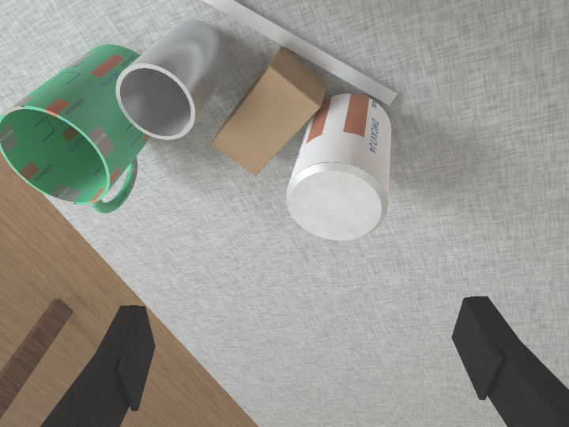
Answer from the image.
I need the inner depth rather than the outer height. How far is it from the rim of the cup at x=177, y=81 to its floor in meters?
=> 0.087
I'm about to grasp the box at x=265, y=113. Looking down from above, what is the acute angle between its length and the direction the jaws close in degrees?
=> 54
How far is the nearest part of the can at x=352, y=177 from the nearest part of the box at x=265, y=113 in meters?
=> 0.006
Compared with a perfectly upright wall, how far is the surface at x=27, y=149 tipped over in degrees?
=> 0
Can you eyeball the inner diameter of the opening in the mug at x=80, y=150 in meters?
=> 0.085
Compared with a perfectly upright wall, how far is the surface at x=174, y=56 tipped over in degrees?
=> 1
